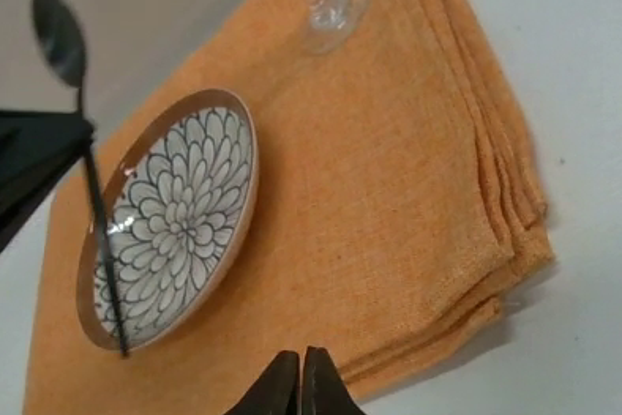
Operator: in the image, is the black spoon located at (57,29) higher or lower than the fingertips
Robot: Higher
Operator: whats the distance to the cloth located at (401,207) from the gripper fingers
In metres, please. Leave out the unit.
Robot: 0.20
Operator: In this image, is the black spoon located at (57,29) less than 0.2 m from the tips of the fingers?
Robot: No
